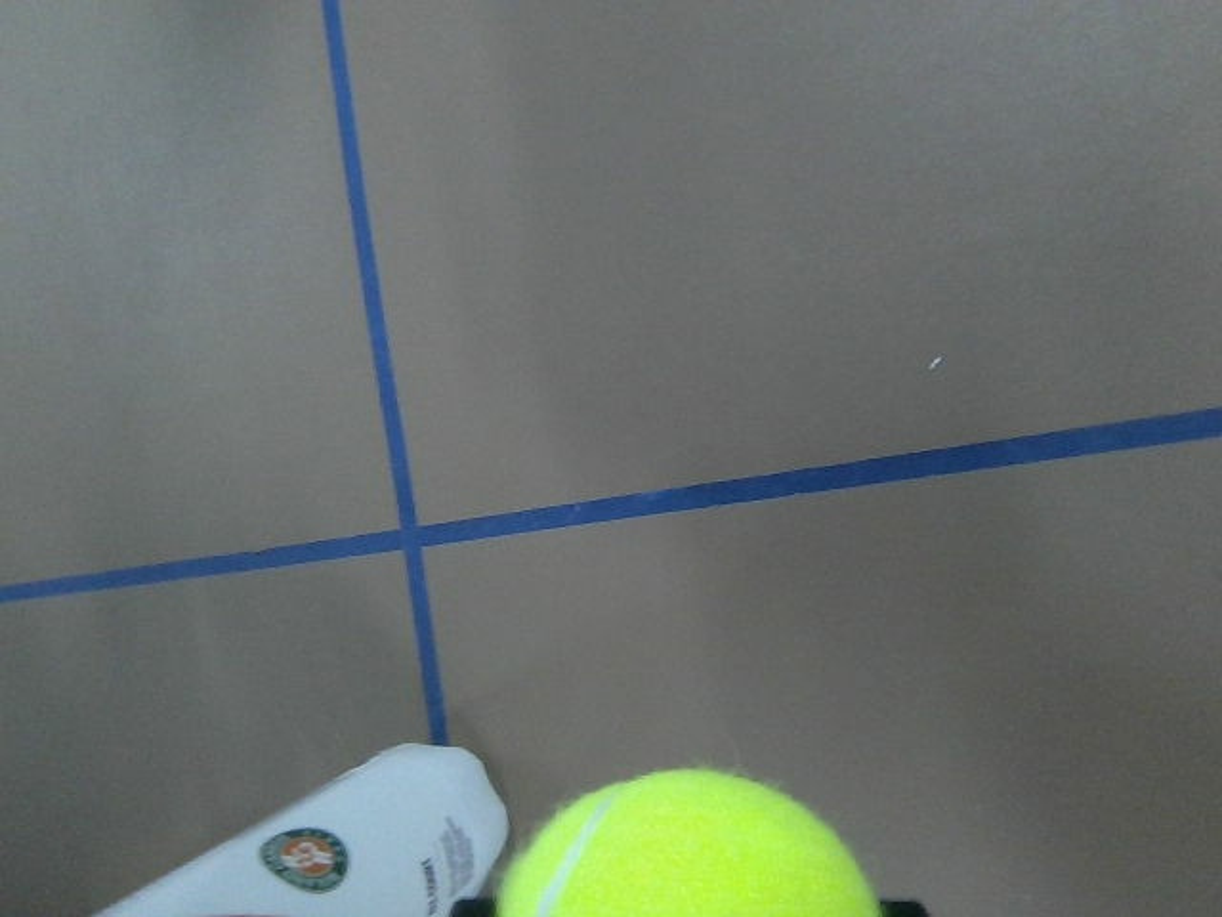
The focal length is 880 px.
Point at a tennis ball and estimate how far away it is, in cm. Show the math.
Position in the image: (669, 841)
Edges: (531, 843), (841, 843)
Apparent span = 841 − 531 = 310 px
Real span ≈ 5.0 cm
Depth = focal length × real span ÷ apparent span = 880 × 5.0 ÷ 310 = 14.2 cm
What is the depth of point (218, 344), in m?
0.454
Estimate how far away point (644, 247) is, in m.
0.372
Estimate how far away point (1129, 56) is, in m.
0.310
